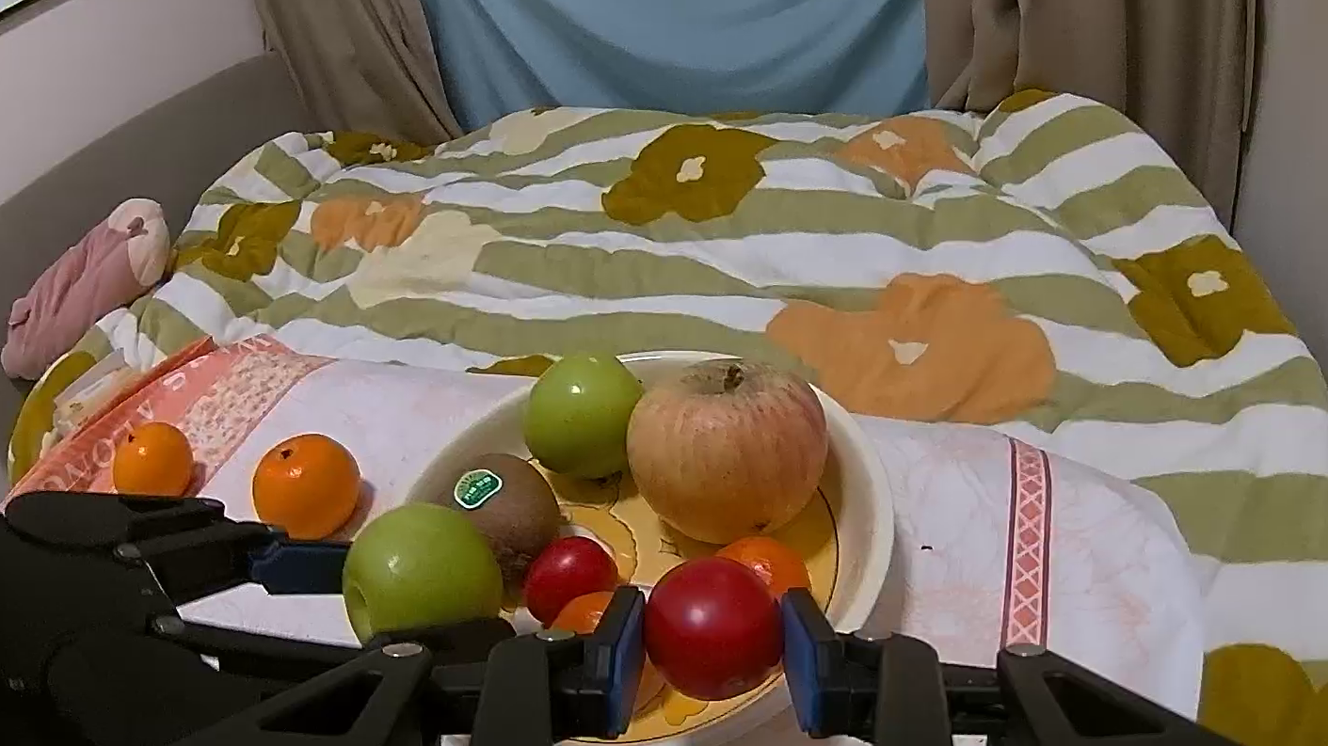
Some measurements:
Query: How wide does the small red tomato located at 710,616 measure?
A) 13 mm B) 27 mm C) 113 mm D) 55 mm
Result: B
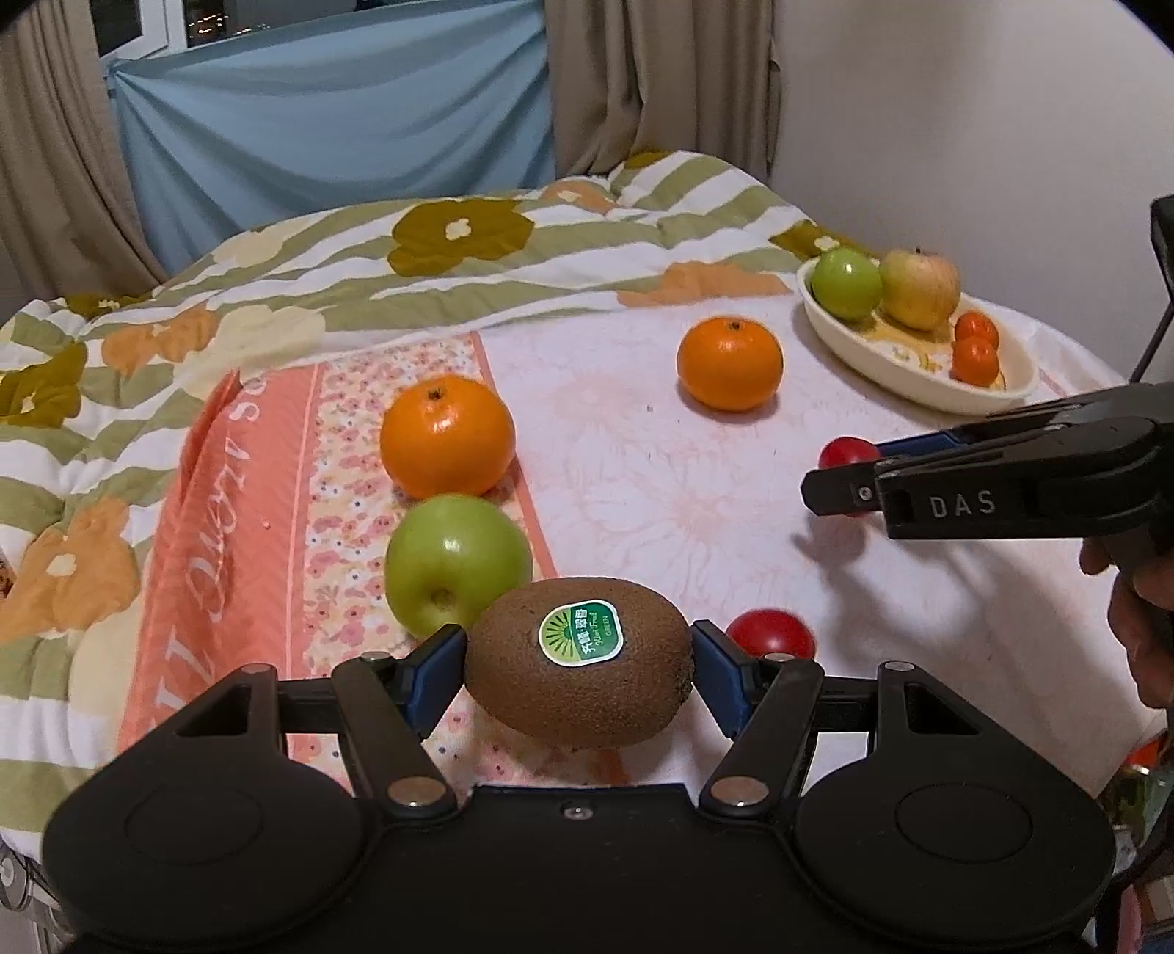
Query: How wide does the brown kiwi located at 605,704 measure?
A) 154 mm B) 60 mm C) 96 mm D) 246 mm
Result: B
